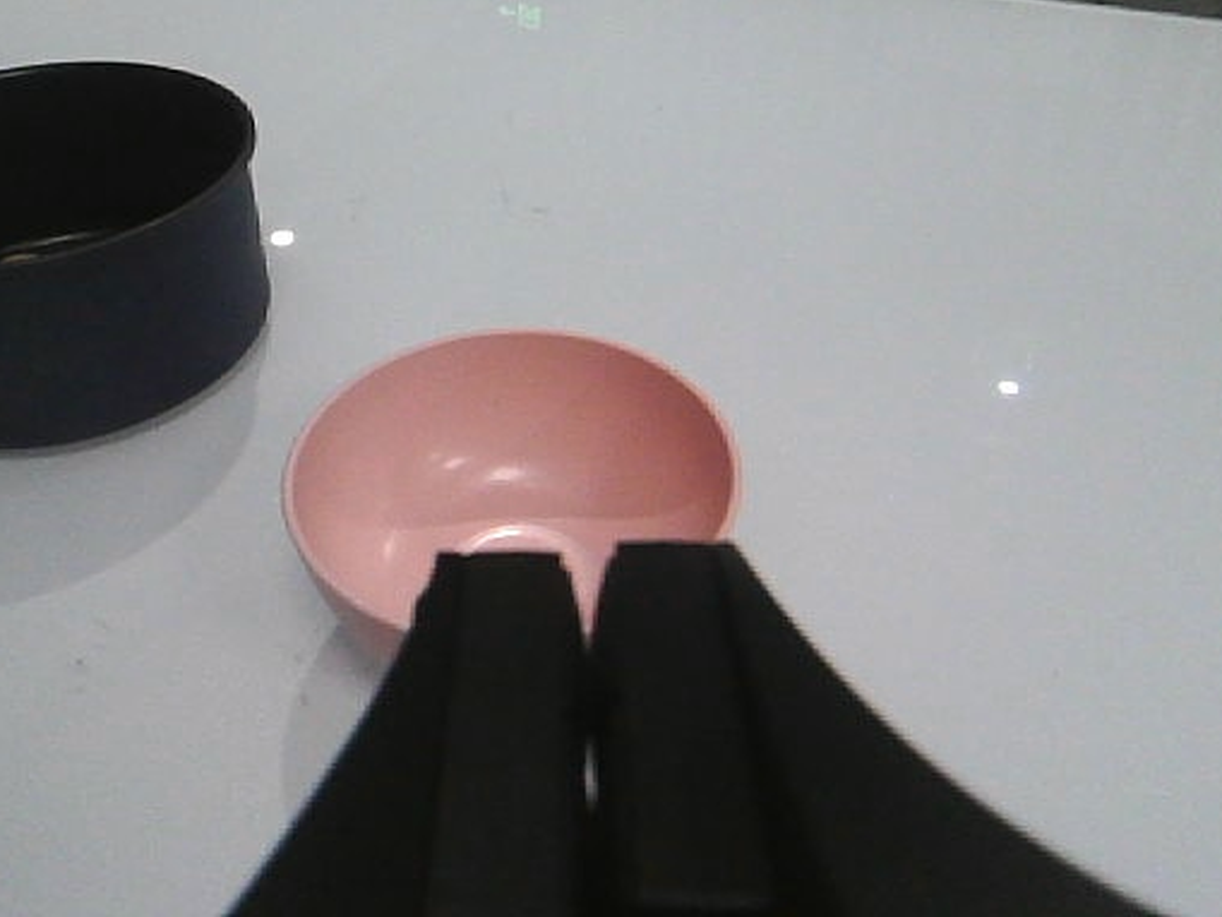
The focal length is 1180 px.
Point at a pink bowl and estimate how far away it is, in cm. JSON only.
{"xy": [548, 442], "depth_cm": 40.9}
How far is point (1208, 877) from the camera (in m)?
0.306
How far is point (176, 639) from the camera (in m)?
0.373
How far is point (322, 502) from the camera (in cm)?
35.6
